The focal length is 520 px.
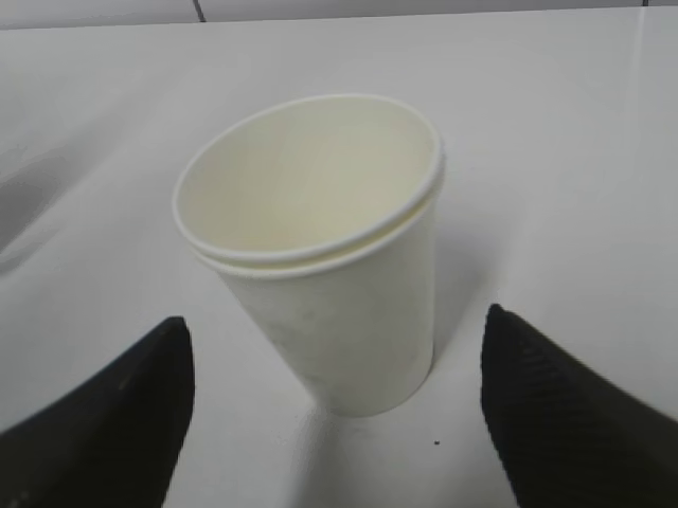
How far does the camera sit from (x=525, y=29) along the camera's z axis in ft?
1.228

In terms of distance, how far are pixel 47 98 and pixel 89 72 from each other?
0.049 metres

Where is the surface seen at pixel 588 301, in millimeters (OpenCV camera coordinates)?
(92, 25, 195)

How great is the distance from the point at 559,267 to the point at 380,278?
112 mm

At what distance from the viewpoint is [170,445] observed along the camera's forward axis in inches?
3.77

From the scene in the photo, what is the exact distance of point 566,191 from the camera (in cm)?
24.2

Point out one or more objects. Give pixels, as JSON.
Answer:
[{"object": "empty cream paper cup", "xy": [318, 243]}]

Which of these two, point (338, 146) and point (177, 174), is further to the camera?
point (177, 174)

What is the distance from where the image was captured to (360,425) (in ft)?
0.584

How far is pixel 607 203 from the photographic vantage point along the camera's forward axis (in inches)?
9.08

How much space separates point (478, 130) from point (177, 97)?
24.5cm

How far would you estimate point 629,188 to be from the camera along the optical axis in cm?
23.5

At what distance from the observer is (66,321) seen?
0.248m

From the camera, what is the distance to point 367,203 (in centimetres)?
16.5

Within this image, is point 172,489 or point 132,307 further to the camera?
point 132,307

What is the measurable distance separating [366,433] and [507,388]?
0.285 ft

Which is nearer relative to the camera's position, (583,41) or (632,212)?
(632,212)

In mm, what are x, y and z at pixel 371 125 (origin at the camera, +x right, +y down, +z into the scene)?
(9, -34, 162)
